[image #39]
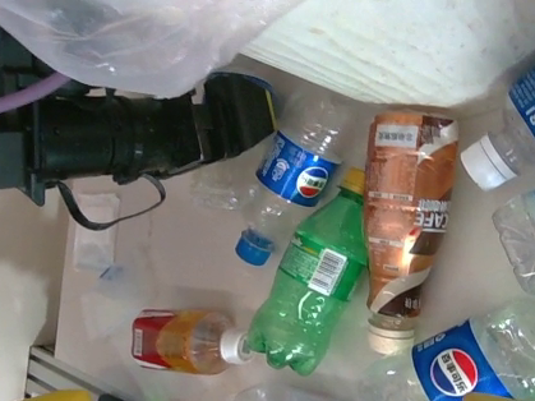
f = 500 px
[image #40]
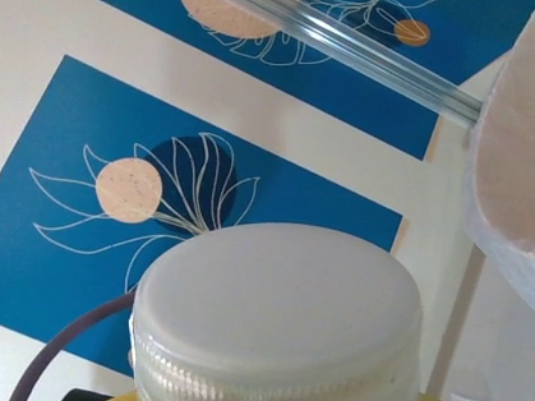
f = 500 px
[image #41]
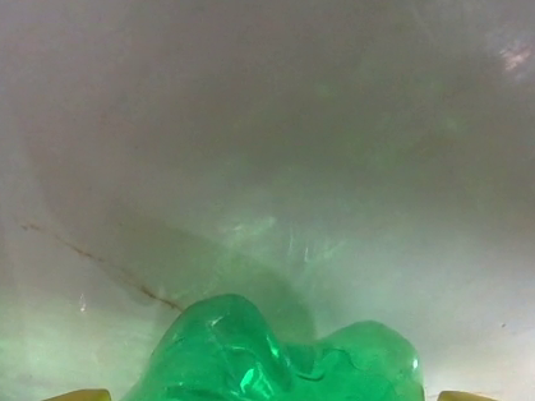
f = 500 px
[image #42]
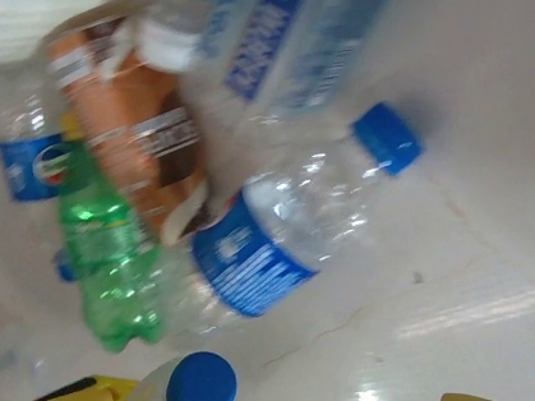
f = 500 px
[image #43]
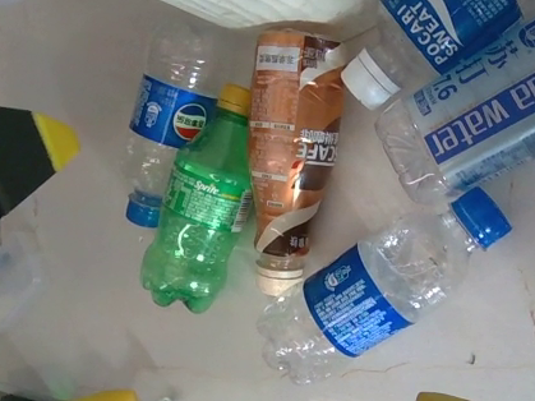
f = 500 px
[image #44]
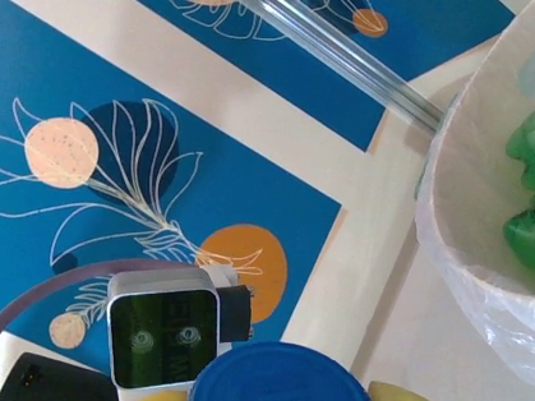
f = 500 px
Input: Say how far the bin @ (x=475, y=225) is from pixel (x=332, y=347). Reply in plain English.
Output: It's about 57.2 cm.
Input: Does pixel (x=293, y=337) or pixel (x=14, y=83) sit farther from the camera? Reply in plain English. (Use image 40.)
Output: The farther one is pixel (x=14, y=83).
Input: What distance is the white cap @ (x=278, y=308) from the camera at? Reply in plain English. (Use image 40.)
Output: It's 7.0 cm away.
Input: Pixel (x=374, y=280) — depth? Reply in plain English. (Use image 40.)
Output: Roughly 7.7 cm.
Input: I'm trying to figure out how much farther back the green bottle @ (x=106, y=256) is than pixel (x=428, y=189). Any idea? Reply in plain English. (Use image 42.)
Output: by 7.4 cm
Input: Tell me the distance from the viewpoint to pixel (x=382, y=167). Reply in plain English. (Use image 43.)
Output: It's about 32.4 cm away.
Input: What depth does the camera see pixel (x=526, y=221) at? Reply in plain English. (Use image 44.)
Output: I'd say 31.4 cm.
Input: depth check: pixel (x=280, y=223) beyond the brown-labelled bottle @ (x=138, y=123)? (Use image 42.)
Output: No
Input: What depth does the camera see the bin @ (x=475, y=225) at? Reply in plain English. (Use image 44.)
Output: Its depth is about 32.8 cm.
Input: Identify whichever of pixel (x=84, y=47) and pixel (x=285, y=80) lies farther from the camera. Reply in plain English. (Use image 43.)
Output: Pixel (x=84, y=47) is the farther one.
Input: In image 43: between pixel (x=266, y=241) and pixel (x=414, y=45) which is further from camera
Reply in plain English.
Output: Pixel (x=266, y=241) is more distant.
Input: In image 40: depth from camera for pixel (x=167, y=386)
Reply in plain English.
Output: It's roughly 6.3 cm from the lens.
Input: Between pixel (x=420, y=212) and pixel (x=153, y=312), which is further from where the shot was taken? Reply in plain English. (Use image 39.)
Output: pixel (x=153, y=312)
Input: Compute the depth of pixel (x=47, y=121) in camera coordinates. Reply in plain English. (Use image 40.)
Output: Looks like 77.4 cm.
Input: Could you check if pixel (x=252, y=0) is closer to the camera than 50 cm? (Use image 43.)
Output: Yes
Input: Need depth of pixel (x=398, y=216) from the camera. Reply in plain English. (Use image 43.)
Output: It's 31.8 cm away.
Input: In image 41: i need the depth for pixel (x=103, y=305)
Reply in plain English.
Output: Close to 9.8 cm.
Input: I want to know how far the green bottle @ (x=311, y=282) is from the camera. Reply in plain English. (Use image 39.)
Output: Close to 35.7 cm.
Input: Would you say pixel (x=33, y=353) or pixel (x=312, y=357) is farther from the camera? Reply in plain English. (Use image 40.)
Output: Looks like pixel (x=33, y=353).
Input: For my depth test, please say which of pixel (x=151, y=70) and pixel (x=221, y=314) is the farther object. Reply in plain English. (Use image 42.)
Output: That's pixel (x=221, y=314).
